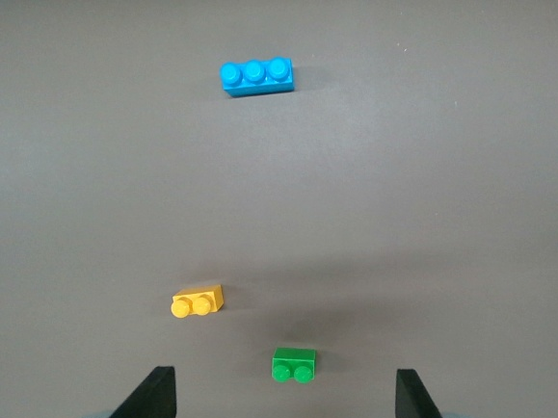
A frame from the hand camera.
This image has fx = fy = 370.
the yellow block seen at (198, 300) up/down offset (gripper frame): 0.062 meters down
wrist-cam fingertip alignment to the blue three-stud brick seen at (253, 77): 0.065 meters left, 0.238 meters up
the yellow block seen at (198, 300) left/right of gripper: left
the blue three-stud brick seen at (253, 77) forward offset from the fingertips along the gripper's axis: 0.341 meters
